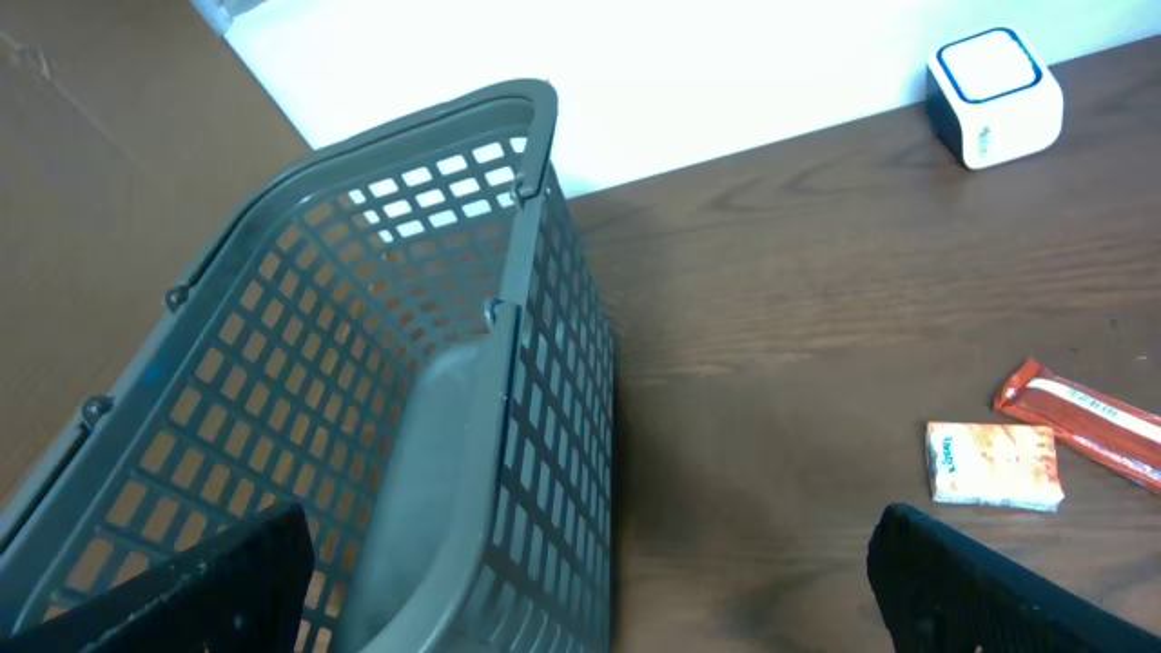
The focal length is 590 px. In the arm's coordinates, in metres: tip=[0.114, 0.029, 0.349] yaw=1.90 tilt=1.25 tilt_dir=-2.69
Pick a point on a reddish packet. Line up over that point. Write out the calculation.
Reddish packet: pixel (1107, 428)
Spot straight below the gripper: below the picture
Offset right in the picture ≈ 0.241 m
Offset up in the picture ≈ 0.176 m
Picture right, in the arm's axes = (cos(yaw), sin(yaw)) = (cos(1.90), sin(1.90)) = (-0.323, 0.946)
Picture up, in the arm's axes = (-sin(yaw), cos(yaw)) = (-0.946, -0.323)
Move = offset right × picture right + offset up × picture up = 0.241 × (-0.323, 0.946) + 0.176 × (-0.946, -0.323) = (-0.244, 0.171) m
Goal = tip + move = (0.114, 0.029) + (-0.244, 0.171) = (-0.130, 0.200) m
Distance to move = √((-0.244)² + 0.171²) = 0.298 m
Lined up already (within 0.02 m)? 0.298 ≥ 0.02, so no
